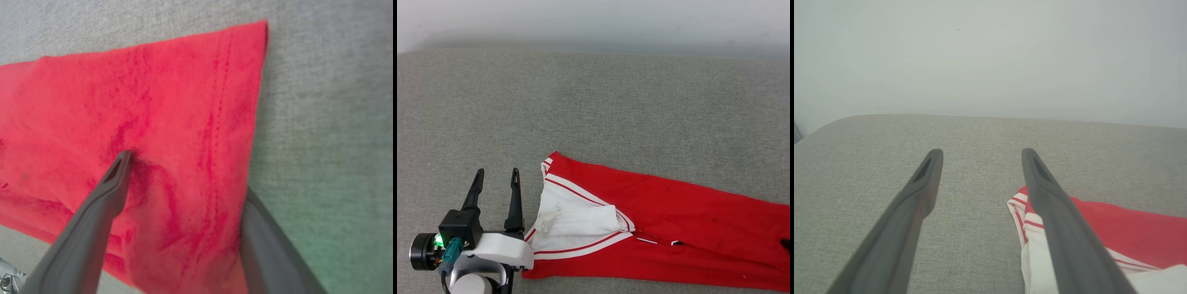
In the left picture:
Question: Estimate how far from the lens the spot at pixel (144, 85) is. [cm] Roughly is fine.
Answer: Close to 10 centimeters.

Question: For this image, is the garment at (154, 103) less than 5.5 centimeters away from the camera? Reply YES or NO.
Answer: NO

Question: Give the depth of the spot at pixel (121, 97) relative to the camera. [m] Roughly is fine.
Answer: The spot at pixel (121, 97) sits about 0.11 meters away.

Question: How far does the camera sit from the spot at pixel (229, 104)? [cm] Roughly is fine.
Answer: I'd say 8 centimeters.

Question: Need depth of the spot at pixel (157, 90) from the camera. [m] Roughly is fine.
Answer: Depth: 0.10 meters.

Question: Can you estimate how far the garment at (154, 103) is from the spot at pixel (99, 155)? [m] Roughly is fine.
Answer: Roughly 0.05 meters.

